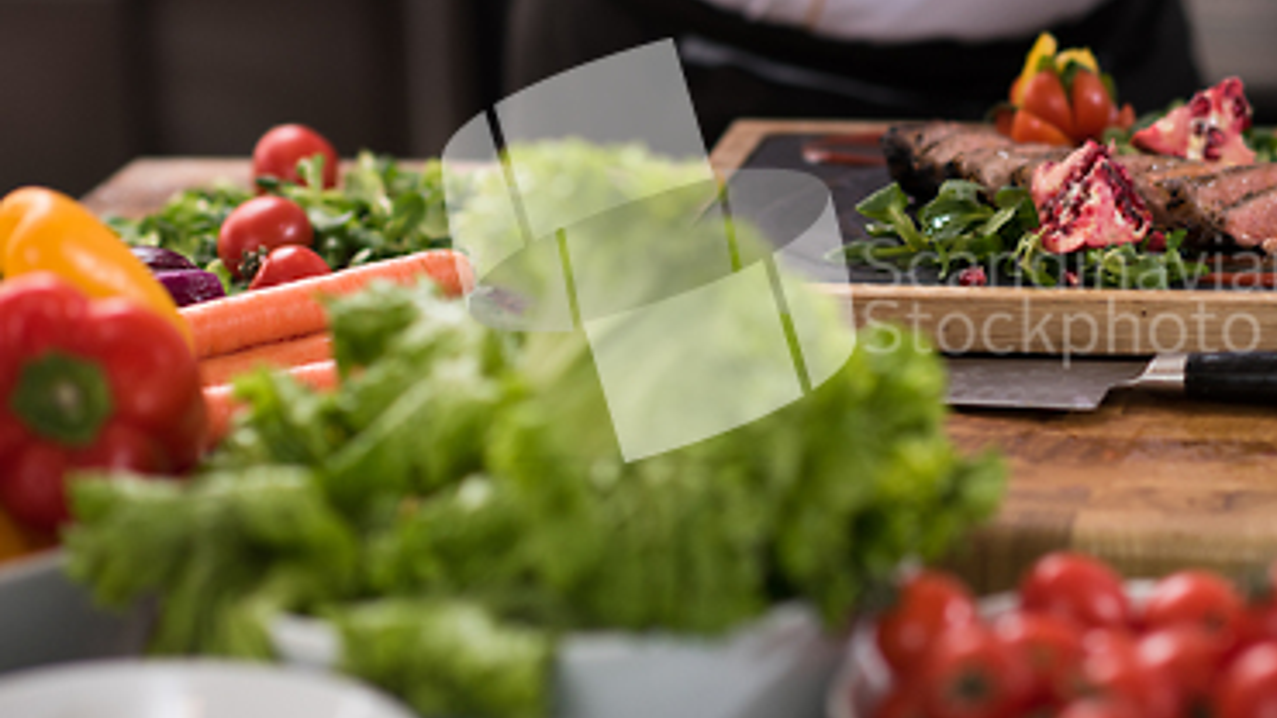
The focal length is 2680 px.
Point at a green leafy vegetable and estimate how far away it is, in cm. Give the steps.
Position in the image: (529, 491)
Edge pixels: (67, 547), (992, 457)
Span in the image = √((992 − 67)² + (547 − 457)²) = 929 px
Physical span ≈ 30.2 cm
Distance from the camera = focal length × physical span ÷ span in the image = 2680 × 30.2 ÷ 929 = 87.1 cm
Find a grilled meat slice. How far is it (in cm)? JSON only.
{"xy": [1157, 188], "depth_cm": 134.4}
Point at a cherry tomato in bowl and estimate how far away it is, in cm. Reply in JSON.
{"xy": [1168, 705], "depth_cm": 83.0}
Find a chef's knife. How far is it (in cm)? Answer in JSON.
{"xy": [1216, 381], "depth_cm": 114.5}
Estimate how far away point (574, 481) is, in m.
0.85
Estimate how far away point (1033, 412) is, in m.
1.16
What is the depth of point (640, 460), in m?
0.87
